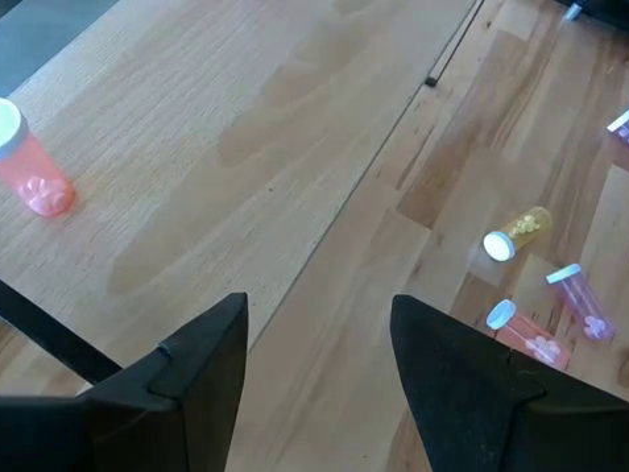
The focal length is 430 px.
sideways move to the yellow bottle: 17.6 centimetres right.
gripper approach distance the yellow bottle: 25.2 centimetres.
